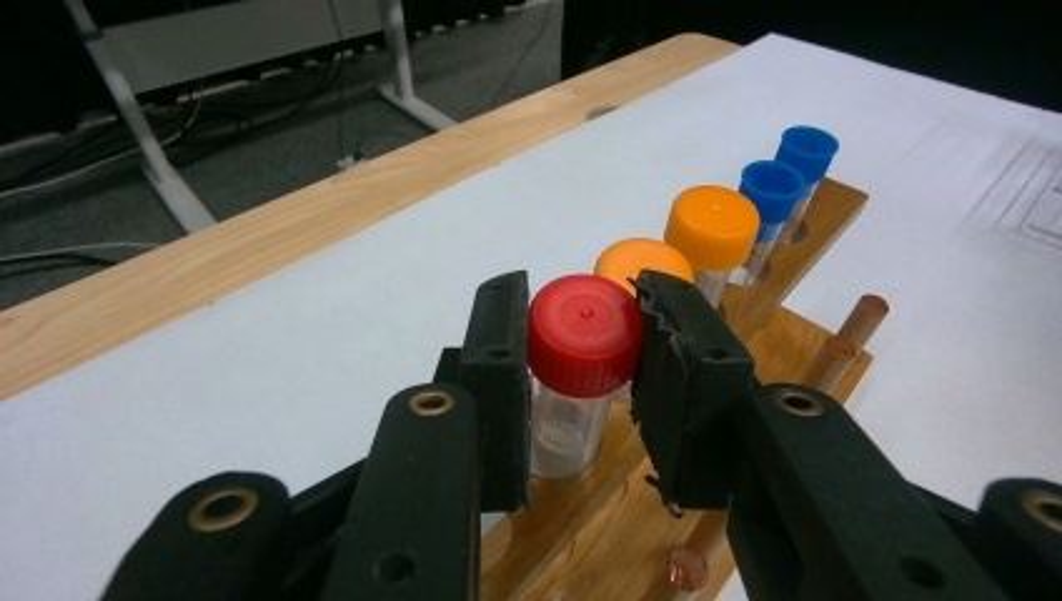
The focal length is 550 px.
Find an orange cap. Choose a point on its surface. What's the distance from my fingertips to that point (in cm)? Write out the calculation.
Where the fingertips would meet: at (577, 337), depth ≈ 11.4 cm
Orange cap: at (712, 221), depth ≈ 12.7 cm
Ahead = object depth - fingertip depth = 12.7 - 11.4 = 1.3 cm
Right of the fingertips ≈ 3.3 cm
Down from the fingertips ≈ -2.6 cm
Total distance = sqrt(ahead^2 + right^2 + down^2) = sqrt(1.3^2 + 3.3^2 + (-2.6)^2) = 4.4 cm
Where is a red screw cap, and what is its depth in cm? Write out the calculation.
Pixel: (584, 316)
Edge pixels: (586, 276), (586, 396)
Apparent size = 396 - 276 = 120 px
Real size ≈ 2.2 cm
Depth = focal length * real size / apparent size = 550 * 2.2 / 120 = 10.1 cm
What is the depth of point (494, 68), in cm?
205.8
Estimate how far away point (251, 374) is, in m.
0.25
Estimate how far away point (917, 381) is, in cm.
25.2
